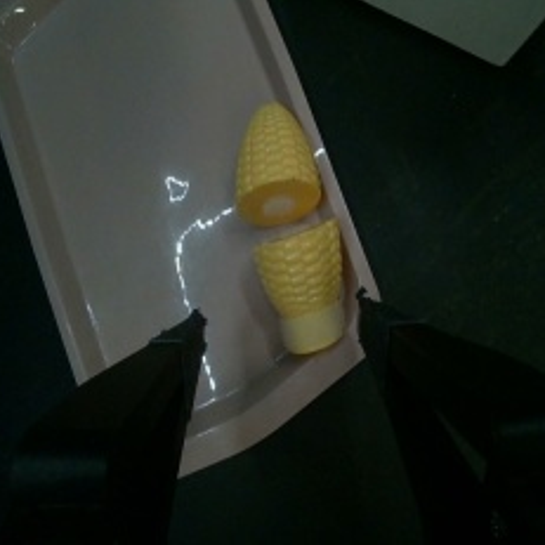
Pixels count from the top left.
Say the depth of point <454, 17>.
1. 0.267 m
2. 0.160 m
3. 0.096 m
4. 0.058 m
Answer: 2.
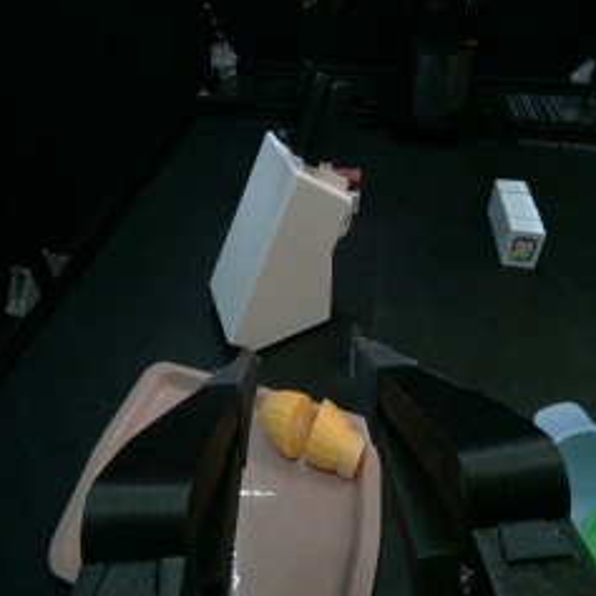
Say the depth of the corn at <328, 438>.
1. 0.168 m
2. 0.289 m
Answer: 2.
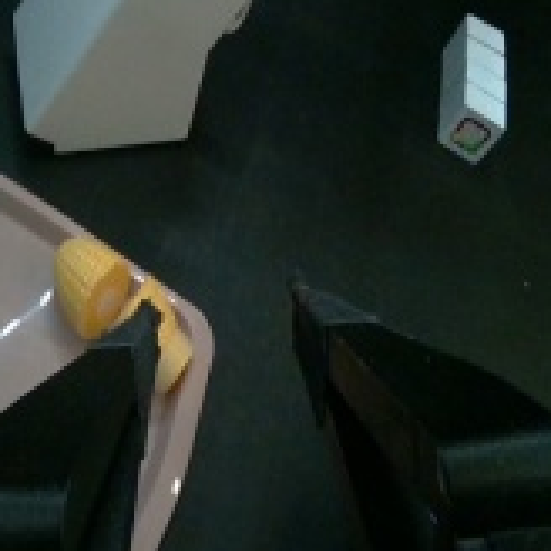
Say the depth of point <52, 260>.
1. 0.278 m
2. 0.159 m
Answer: 1.
